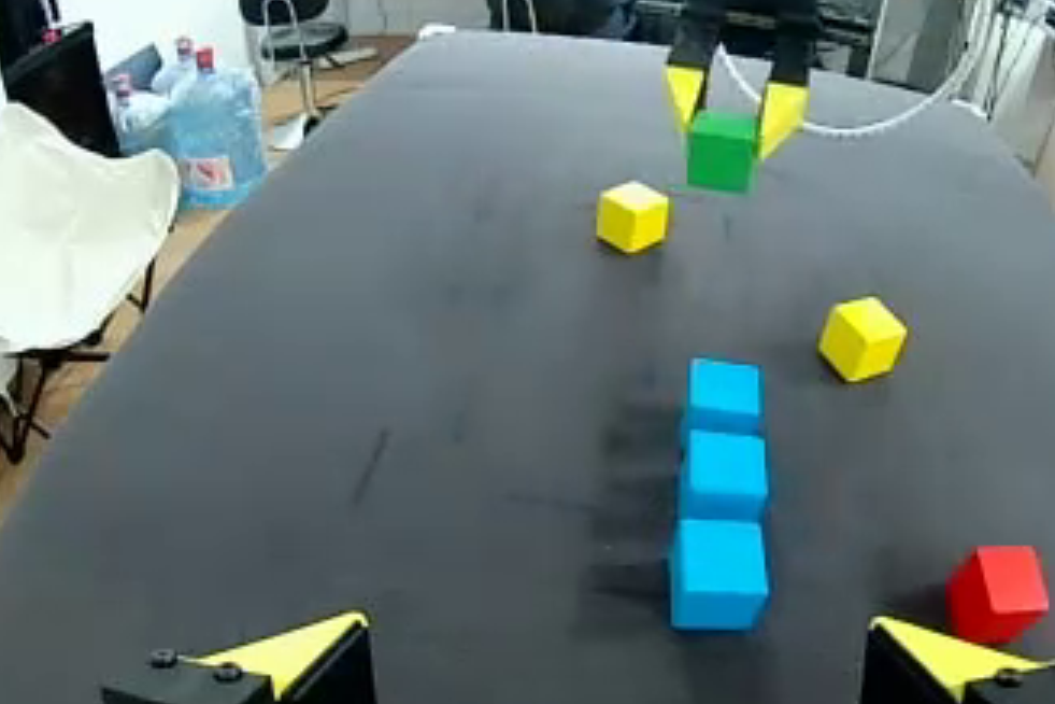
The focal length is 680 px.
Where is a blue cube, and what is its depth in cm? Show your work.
Pixel: (717, 557)
Endpoints: (672, 576), (766, 576)
Size in pixels = 766 − 672 = 94 px
Actual size ≈ 3.3 cm
Depth = focal length × actual size / size in pixels = 680 × 3.3 / 94 = 23.9 cm
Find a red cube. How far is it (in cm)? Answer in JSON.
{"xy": [995, 589], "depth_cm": 22.4}
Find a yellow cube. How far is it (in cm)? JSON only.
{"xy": [859, 340], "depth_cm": 32.8}
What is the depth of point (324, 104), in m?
2.325
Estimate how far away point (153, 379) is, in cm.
30.1
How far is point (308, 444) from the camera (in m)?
0.285
